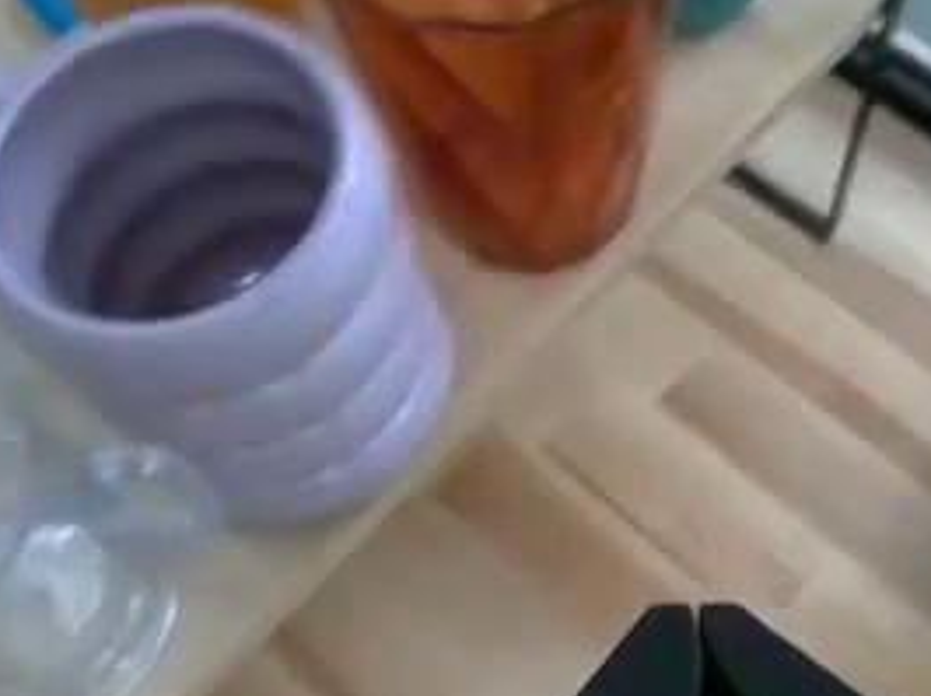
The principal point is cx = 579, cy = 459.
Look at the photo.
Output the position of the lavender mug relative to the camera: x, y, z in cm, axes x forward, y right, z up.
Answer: 27.6, -9.9, 5.5
